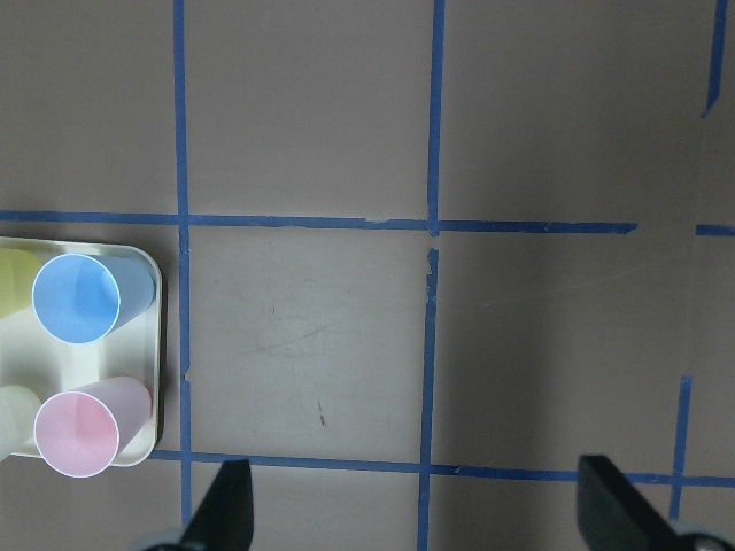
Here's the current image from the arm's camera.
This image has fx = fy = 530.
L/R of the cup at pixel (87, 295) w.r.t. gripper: Left
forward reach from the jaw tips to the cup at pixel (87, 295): 13.4 inches
